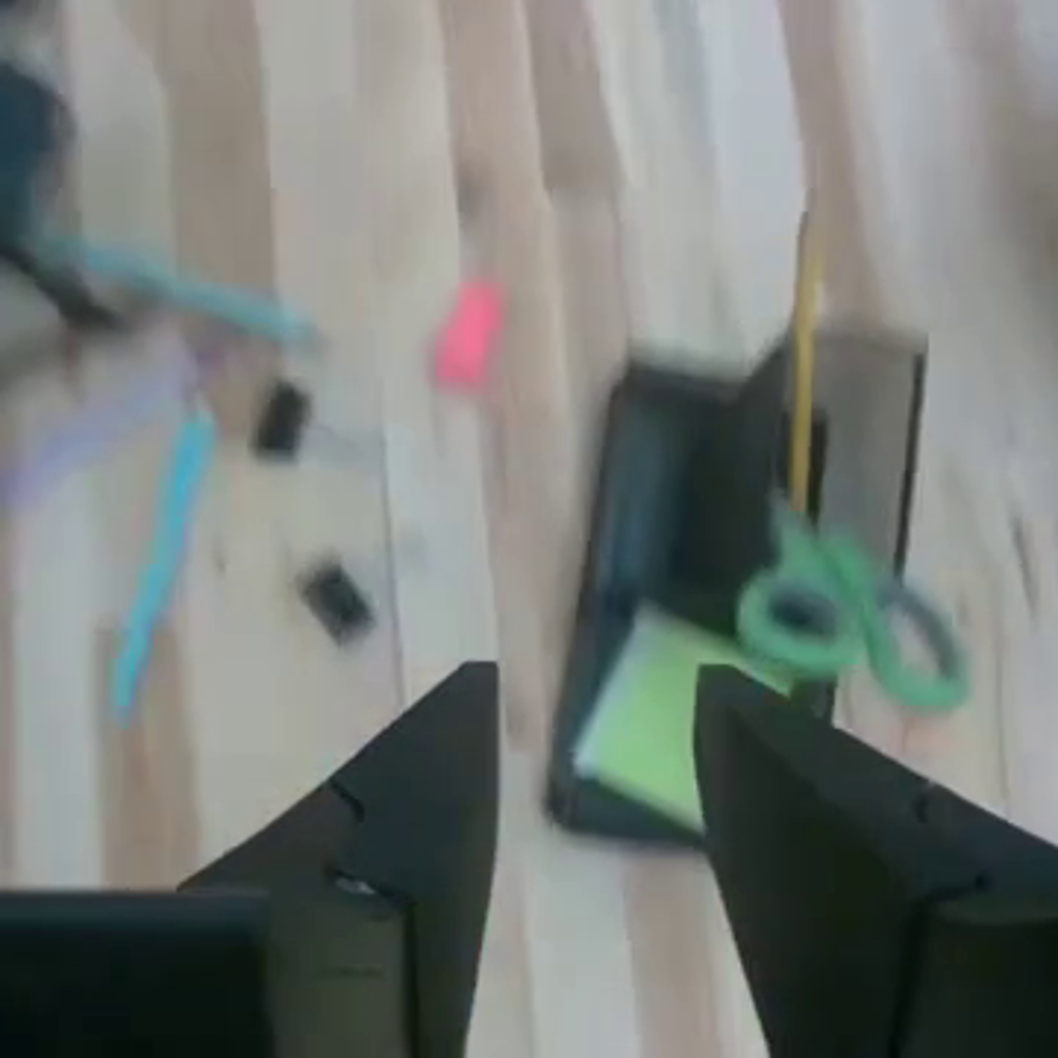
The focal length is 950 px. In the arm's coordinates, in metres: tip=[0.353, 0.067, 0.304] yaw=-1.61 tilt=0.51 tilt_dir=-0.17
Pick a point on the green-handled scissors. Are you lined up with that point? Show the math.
Green-handled scissors: pixel (844, 624)
Going straight down, the gripper lands at: (479, 677)
Error right in the image ≈ 0.110 m
Error up in the image ≈ 0.017 m
Image right, in the arm's axes = (cos(yaw), sin(yaw)) = (cos(-1.61), sin(-1.61)) = (-0.039, -0.999)
Image up, in the arm's axes = (-sin(yaw), cos(yaw)) = (0.999, -0.039)
Move = error right × image right + error up × image up = 0.110 × (-0.039, -0.999) + 0.017 × (0.999, -0.039) = (0.013, -0.111) m
Target = tip + move = (0.353, 0.067) + (0.013, -0.111) = (0.366, -0.044) m
Length of the move = √(0.013² + (-0.111)²) = 0.112 m
Lined up (within 0.02 m)? 0.112 ≥ 0.02, so no
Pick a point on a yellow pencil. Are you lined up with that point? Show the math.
Yellow pencil: pixel (803, 324)
Going straight down, the gripper lands at: (479, 677)
Error right in the image ≈ 0.118 m
Error up in the image ≈ 0.132 m
Image right, in the arm's axes = (cos(yaw), sin(yaw)) = (cos(-1.61), sin(-1.61)) = (-0.039, -0.999)
Image up, in the arm's axes = (-sin(yaw), cos(yaw)) = (0.999, -0.039)
Move = error right × image right + error up × image up = 0.118 × (-0.039, -0.999) + 0.132 × (0.999, -0.039) = (0.127, -0.123) m
Target = tip + move = (0.353, 0.067) + (0.127, -0.123) = (0.480, -0.056) m
Length of the move = √(0.127² + (-0.123)²) = 0.177 m
Lined up (within 0.02 m)? 0.177 ≥ 0.02, so no
